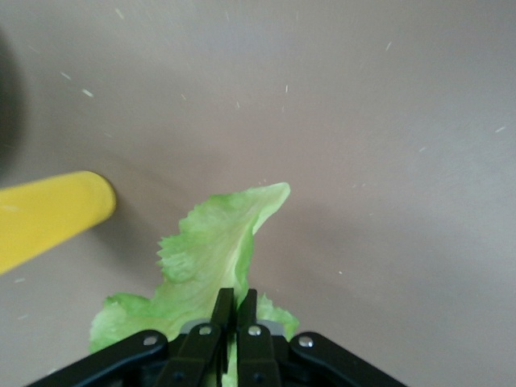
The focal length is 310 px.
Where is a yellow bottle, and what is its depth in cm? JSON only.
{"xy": [45, 211], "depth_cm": 20.2}
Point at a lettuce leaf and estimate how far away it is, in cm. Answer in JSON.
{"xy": [206, 258], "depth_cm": 16.7}
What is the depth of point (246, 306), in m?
0.139
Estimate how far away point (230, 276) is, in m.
0.159
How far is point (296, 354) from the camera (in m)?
0.105
